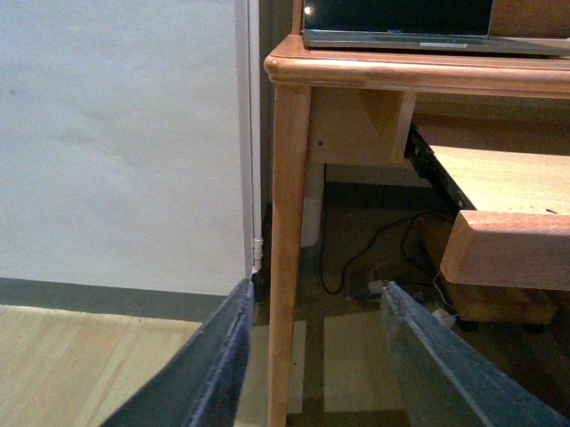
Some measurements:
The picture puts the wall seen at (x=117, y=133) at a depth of 28.0 inches.
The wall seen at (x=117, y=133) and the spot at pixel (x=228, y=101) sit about 9.4 inches from each other.
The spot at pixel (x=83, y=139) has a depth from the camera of 28.3 inches.
